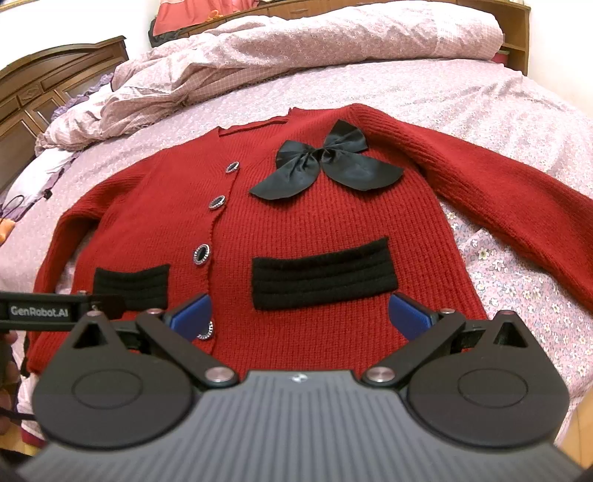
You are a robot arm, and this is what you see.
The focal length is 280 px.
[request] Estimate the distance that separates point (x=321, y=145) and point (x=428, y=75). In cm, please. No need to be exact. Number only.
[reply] 43
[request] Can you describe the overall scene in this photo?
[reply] A red knitted cardigan with a black bow and black pocket trims is laid out on a bed with floral bedding. A rumpled pink quilt is bunched up toward the back, near wooden furniture. The gripper's dark jaws with blue pads are visible in the foreground.
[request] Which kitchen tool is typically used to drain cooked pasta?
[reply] A colander
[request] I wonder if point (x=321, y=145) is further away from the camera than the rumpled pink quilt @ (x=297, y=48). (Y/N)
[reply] N
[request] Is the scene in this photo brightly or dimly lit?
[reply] Brightly lit
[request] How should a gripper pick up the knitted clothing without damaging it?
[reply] Pinch a fold gently, avoiding the decorations
